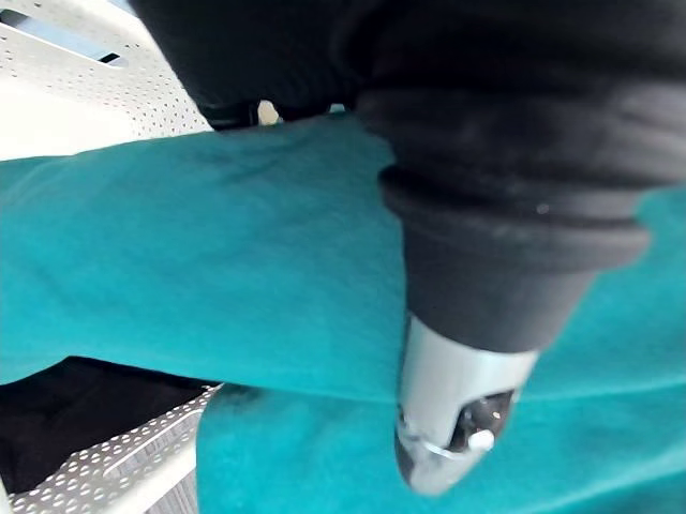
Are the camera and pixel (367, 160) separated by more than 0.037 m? Yes
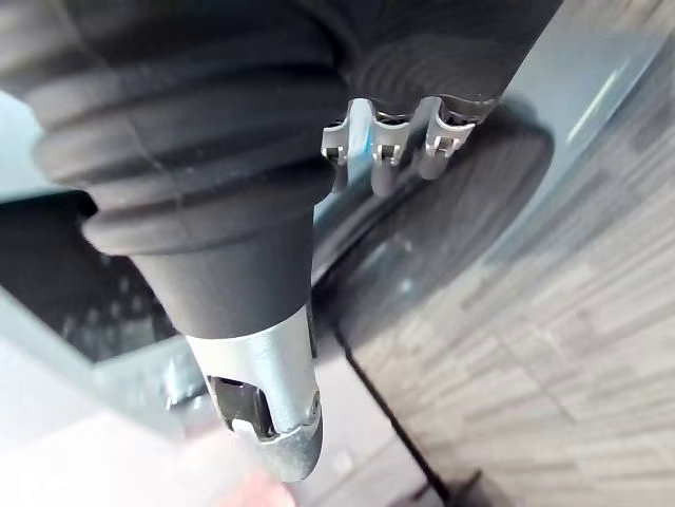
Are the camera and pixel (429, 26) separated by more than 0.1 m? No
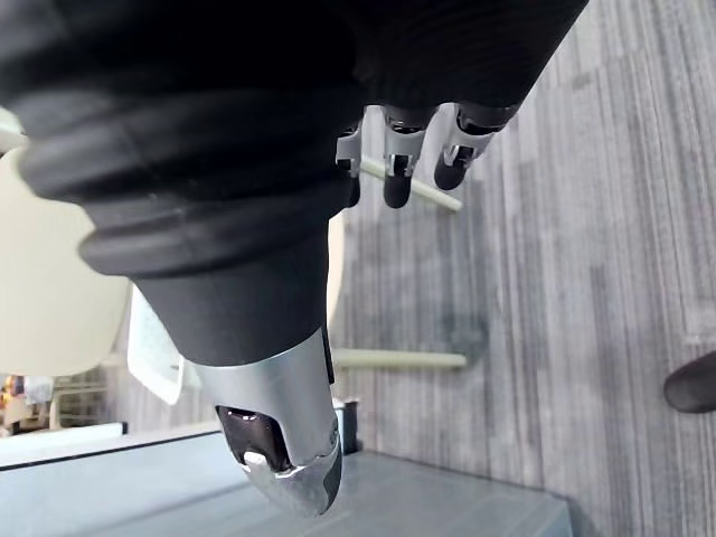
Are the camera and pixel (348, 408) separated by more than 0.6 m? Yes
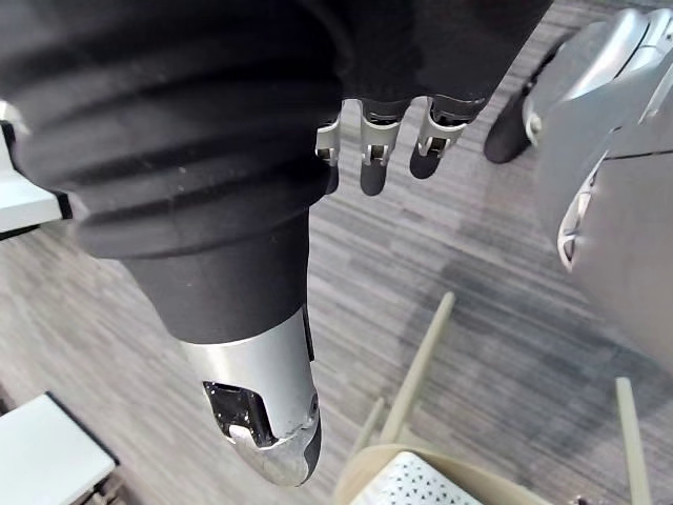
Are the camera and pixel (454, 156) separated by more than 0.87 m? No
